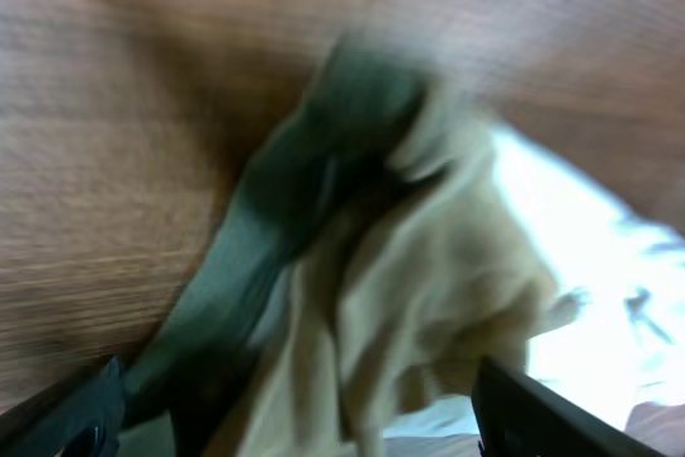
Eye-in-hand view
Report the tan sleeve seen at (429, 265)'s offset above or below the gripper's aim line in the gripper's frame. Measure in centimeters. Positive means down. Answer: -0.4
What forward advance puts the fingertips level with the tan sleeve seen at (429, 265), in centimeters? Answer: 4.2
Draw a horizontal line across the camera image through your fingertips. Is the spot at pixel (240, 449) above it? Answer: no
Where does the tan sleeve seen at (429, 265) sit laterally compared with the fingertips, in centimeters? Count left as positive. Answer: -4.1
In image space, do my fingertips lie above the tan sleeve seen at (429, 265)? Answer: no
